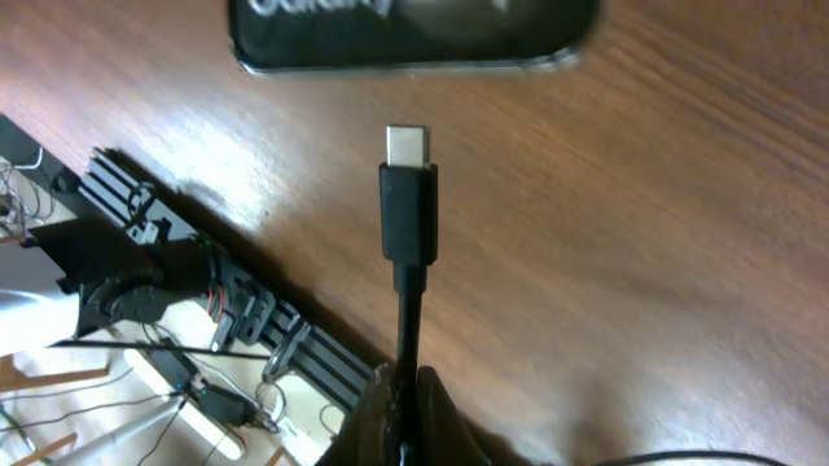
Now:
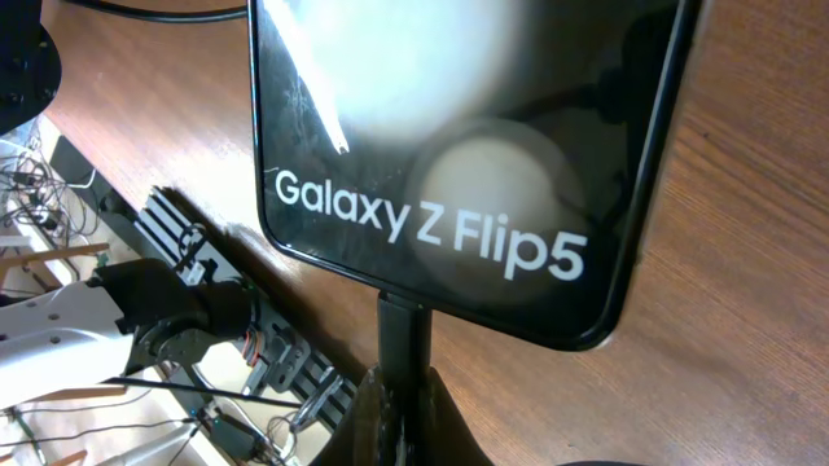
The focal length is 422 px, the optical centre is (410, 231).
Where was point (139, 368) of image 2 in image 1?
[93, 329]
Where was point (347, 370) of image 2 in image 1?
[315, 317]
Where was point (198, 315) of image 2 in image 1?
[151, 271]
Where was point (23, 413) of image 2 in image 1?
[4, 401]
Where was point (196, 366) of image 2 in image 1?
[162, 329]
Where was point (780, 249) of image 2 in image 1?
[726, 156]
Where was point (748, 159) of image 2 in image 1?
[695, 67]
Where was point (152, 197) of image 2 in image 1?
[94, 160]
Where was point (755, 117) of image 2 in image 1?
[702, 22]
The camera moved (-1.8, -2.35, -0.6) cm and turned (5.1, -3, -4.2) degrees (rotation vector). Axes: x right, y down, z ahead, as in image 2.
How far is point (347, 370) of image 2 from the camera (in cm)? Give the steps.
Match in image 1: (315, 317)
Lens distortion: small
Without the rotation = (315, 317) rotated by (-5.1, 3, 4.2) degrees = (329, 349)
Disparity in y = 349 - 370 = -21 px
Pixels from centre = 349 - 231 = 118 px
Depth = (focal length * move down - pixels from centre * move ahead) / disparity = (422 * (-2.35) - 118 * (-0.6)) / (-21) = (-991.7 - (-70.8)) / (-21) = -920.9 / (-21) = 43.9 cm
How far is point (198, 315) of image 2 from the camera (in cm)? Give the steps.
Match in image 1: (151, 271)
Lens distortion: small
Without the rotation = (151, 271) rotated by (-5.1, 3, 4.2) degrees = (175, 289)
Disparity in y = 289 - 315 = -26 px
Pixels from centre = 289 - 231 = 58 px
Depth = (focal length * move down - pixels from centre * move ahead) / disparity = (422 * (-2.35) - 58 * (-0.6)) / (-26) = (-991.7 - (-34.8)) / (-26) = -956.9 / (-26) = 36.8 cm
